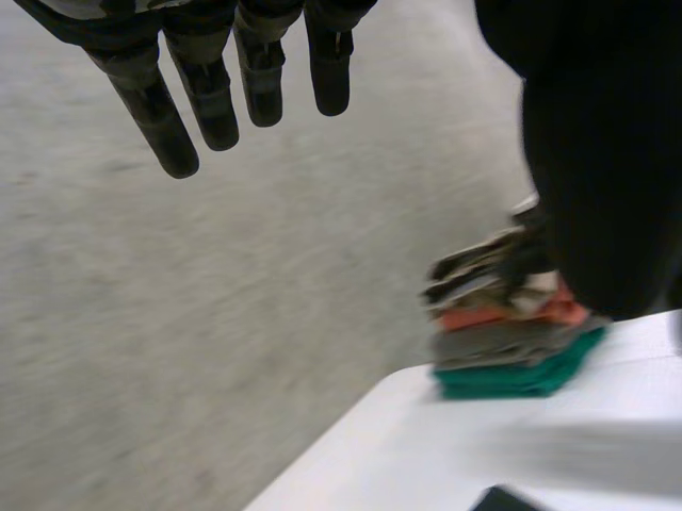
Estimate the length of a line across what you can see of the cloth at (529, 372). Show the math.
Actual span ≈ 20.3 cm
Edges: (442, 394), (583, 360)
Apparent span = √((583 − 442)² + (394 − 360)²) = 145 px
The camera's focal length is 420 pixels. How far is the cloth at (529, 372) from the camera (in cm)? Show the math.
Depth = focal length × actual span / apparent span = 420 × 20.3 / 145 = 58.8 cm
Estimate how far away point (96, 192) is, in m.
0.638
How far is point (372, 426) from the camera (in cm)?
67.8
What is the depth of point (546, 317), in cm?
48.7
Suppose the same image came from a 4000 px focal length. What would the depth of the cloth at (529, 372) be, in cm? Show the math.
Depth = focal length × actual span / apparent span = 4000 × 20.3 / 145 = 560.0 cm
